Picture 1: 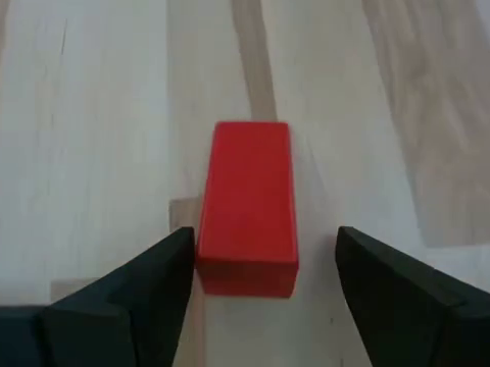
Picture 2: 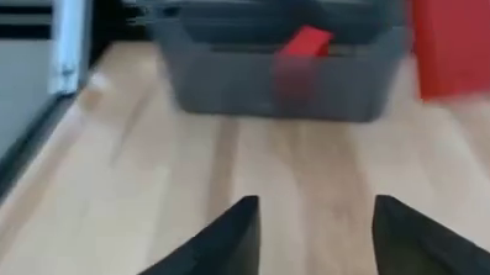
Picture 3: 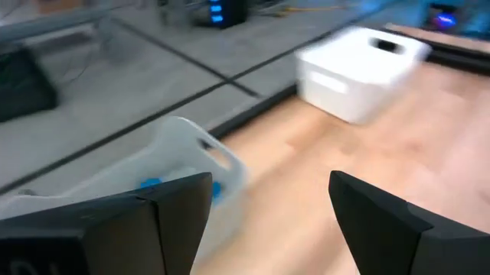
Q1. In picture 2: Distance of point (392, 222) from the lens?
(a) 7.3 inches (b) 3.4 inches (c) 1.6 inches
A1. (b) 3.4 inches

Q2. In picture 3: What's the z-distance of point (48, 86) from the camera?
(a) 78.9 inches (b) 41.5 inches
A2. (a) 78.9 inches

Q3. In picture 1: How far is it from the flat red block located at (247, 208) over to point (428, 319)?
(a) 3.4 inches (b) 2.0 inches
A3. (b) 2.0 inches

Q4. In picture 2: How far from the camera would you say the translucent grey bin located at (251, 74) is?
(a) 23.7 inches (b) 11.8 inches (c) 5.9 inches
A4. (b) 11.8 inches

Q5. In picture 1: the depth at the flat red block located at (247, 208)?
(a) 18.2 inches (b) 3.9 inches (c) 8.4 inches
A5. (b) 3.9 inches

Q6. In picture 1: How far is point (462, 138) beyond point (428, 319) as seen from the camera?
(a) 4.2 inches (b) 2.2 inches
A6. (b) 2.2 inches

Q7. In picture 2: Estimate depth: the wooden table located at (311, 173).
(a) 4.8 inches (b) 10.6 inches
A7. (b) 10.6 inches

